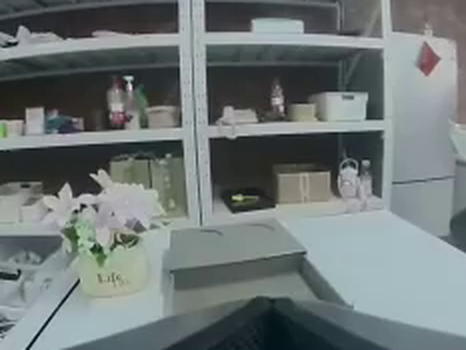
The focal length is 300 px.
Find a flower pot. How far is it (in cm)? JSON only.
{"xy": [125, 271], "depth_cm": 45.3}
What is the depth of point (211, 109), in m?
1.954
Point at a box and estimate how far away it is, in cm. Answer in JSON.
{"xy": [299, 183], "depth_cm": 152.7}
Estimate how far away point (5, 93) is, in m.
1.648
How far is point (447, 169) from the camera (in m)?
1.677
